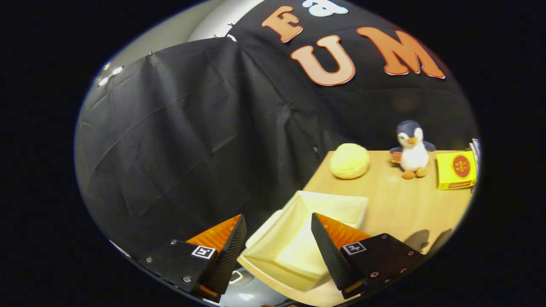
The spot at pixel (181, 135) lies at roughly 56.9 centimeters from the camera.
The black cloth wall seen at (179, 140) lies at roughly 56.3 centimeters from the camera.
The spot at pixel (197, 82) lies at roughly 59.8 centimeters from the camera.
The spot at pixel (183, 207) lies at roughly 54.7 centimeters from the camera.
